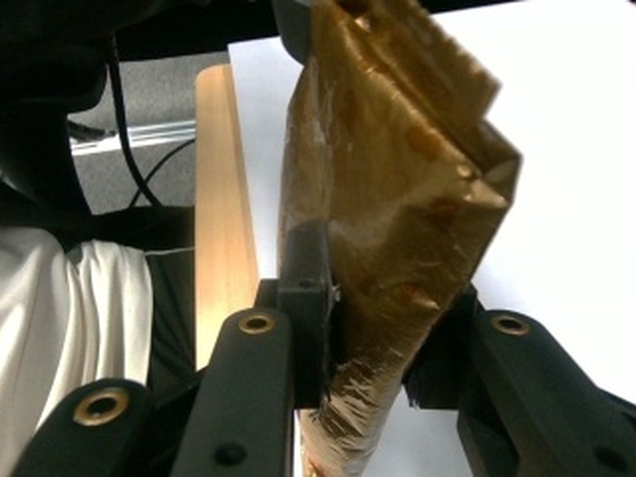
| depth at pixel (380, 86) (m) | 0.059 |
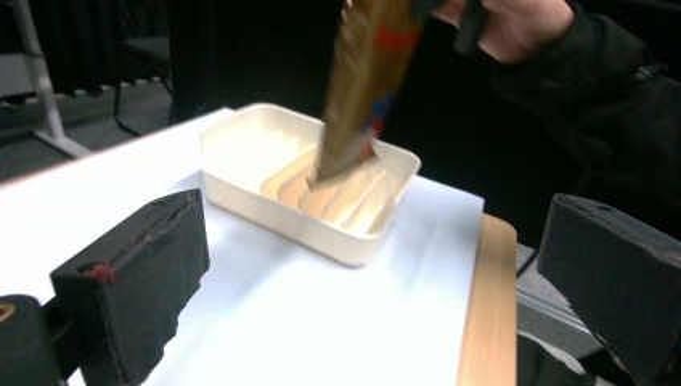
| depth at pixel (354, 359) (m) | 0.287 |
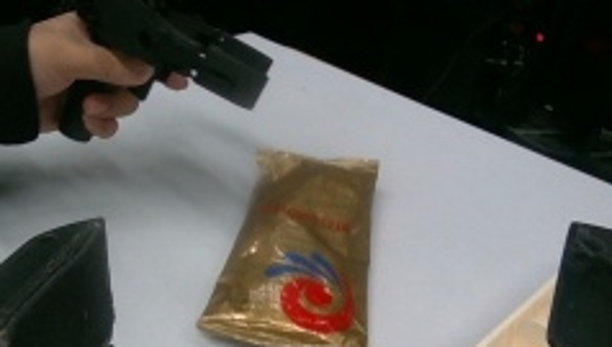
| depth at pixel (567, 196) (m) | 0.488 |
